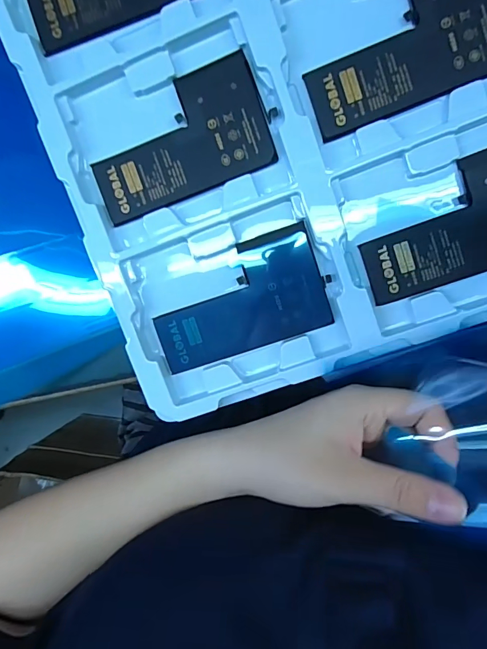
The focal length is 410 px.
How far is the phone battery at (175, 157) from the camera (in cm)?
24.4
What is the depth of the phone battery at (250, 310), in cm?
25.4
